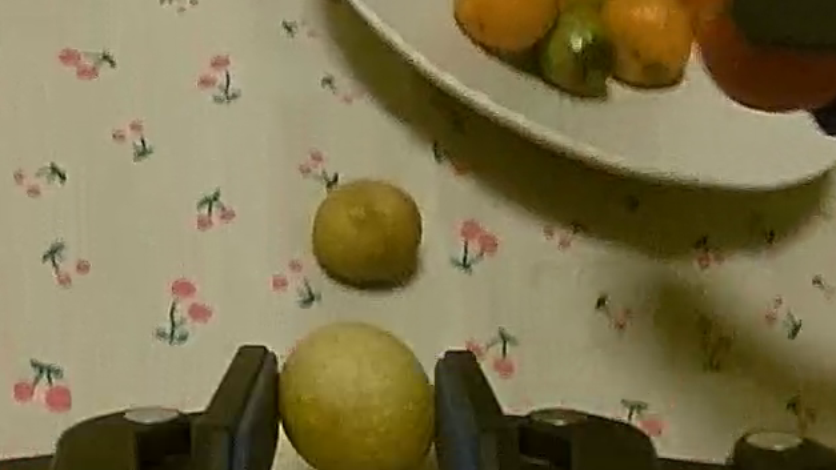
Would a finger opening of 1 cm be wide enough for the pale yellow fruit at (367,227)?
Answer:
no
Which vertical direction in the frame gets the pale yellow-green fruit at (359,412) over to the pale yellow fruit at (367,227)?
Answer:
up
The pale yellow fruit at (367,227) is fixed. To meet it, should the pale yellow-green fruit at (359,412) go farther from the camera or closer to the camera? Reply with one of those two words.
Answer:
farther
